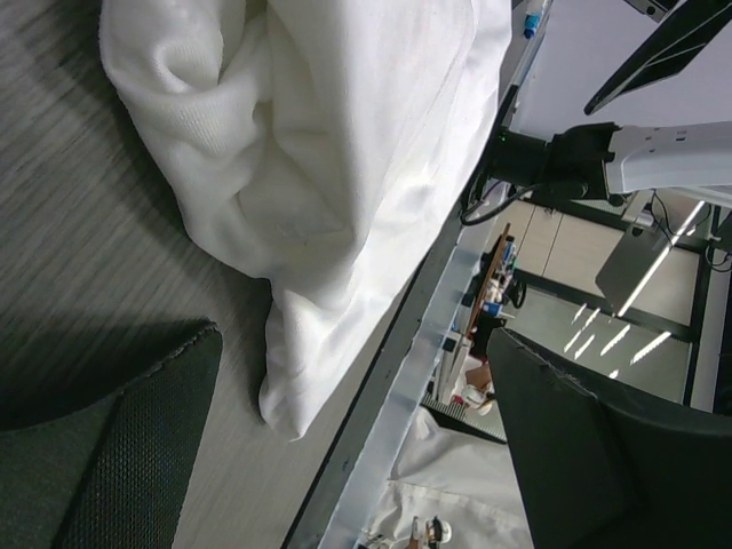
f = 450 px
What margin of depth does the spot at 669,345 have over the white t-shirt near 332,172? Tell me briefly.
Around 388.8 centimeters, I think.
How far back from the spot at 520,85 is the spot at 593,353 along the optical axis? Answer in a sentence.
I'd say 348.6 centimeters.
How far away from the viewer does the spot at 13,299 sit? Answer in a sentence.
I'd estimate 8.3 centimeters.
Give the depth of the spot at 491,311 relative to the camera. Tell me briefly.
Close to 298.7 centimeters.
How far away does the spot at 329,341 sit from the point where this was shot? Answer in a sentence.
I'd say 19.7 centimeters.
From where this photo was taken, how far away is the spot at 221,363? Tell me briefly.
Looks like 16.2 centimeters.
